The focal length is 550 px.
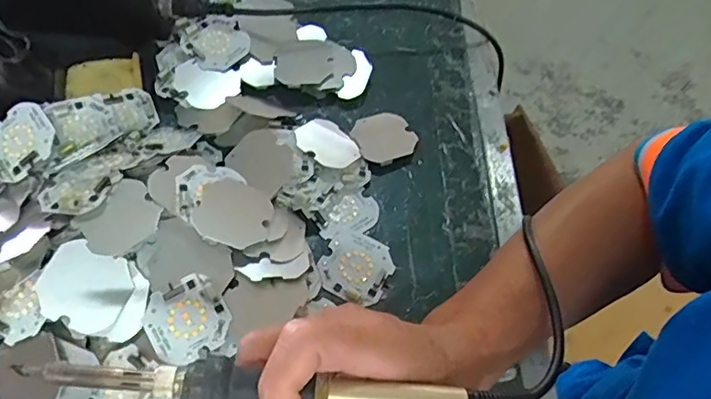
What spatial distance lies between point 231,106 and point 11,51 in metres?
0.148

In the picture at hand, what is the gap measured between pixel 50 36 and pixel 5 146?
129mm

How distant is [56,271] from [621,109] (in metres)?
1.439

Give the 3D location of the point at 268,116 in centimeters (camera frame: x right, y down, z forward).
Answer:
(-6.3, -6.1, 40.3)

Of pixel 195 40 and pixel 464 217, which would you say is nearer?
pixel 464 217

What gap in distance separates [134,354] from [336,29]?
1.018 ft

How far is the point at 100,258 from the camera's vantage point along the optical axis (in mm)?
326

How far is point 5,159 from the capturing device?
35.2 centimetres

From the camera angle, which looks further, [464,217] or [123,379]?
[464,217]

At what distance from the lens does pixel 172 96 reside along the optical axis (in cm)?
41.9

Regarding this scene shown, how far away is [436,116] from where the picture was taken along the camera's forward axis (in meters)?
0.439

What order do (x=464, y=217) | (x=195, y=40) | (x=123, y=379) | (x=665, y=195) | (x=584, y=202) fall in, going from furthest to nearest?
(x=195, y=40)
(x=464, y=217)
(x=584, y=202)
(x=665, y=195)
(x=123, y=379)

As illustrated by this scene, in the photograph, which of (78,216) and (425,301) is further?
(425,301)

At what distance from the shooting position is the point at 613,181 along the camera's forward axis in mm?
326

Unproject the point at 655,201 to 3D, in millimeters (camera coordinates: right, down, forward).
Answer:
(172, 1, 319)

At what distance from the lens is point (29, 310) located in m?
0.312

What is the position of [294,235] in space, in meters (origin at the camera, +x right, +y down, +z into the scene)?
(-0.040, 0.024, 0.364)

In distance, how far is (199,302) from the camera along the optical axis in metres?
0.334

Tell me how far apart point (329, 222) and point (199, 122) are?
0.402 ft

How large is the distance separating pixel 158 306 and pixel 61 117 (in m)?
0.145

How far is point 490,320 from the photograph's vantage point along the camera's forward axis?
29.1 cm

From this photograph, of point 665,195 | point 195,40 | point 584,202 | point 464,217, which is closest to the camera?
point 665,195

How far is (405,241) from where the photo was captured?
38.4 centimetres
